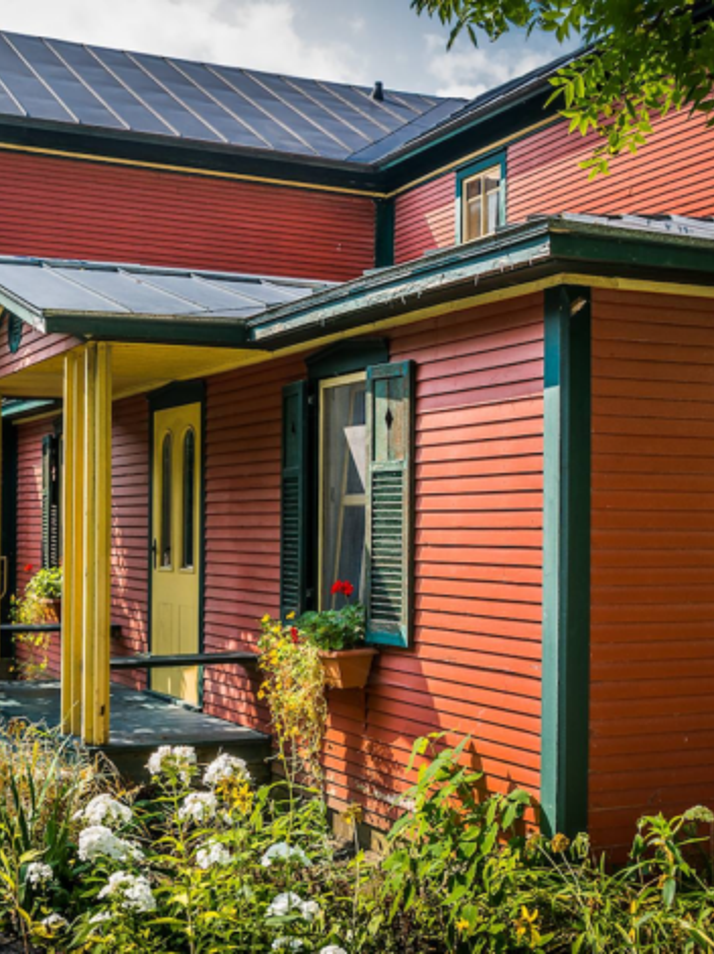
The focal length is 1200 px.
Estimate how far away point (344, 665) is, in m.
7.215
